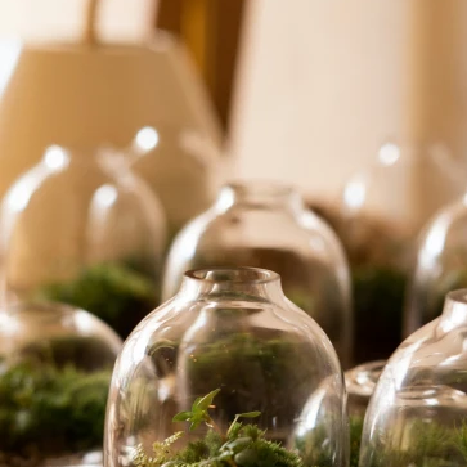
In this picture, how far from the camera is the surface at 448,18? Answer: about 130.9 cm
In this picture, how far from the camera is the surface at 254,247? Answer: about 95.6 cm
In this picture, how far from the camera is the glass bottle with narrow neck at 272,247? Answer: about 95.9 cm
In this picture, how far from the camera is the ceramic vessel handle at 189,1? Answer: about 140.2 cm
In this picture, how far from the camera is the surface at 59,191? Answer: about 108.5 cm
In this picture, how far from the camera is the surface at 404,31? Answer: about 137.3 cm
